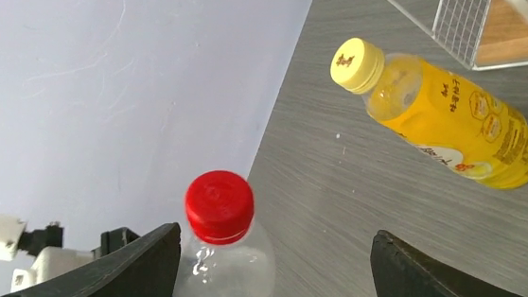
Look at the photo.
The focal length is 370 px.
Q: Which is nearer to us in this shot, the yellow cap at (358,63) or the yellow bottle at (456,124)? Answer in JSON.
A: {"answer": "yellow cap"}
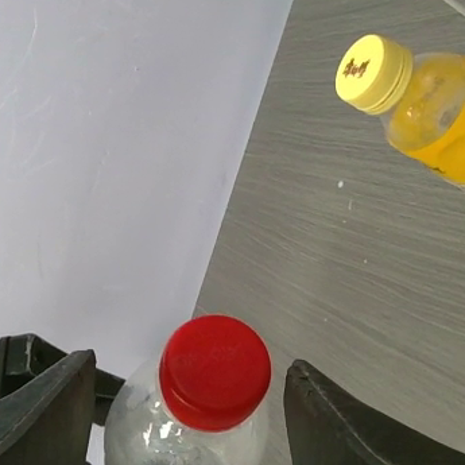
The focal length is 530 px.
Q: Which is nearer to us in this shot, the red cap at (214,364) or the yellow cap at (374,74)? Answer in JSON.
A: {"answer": "red cap"}
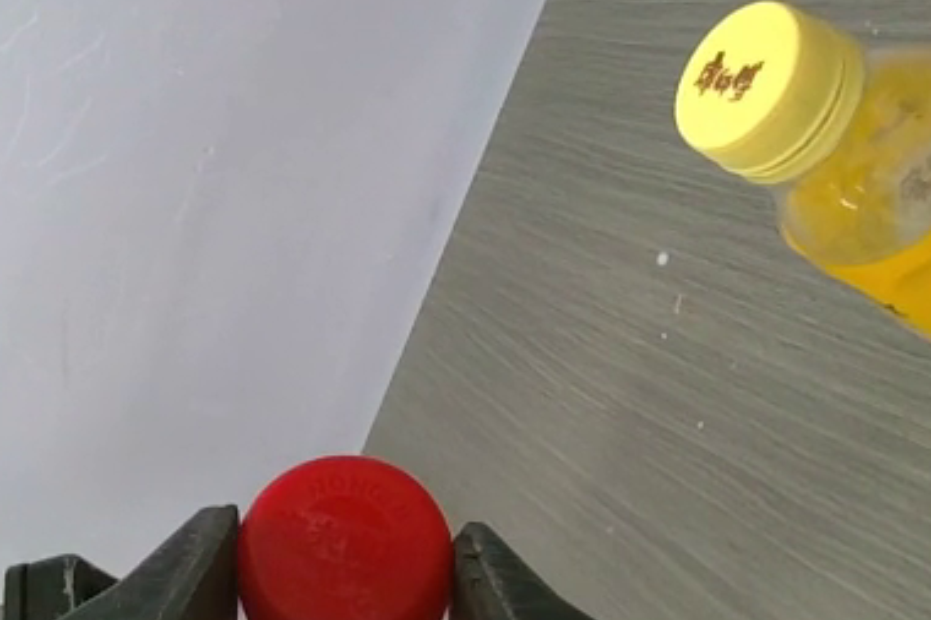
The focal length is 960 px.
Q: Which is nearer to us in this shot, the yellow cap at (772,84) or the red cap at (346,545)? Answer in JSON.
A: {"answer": "red cap"}
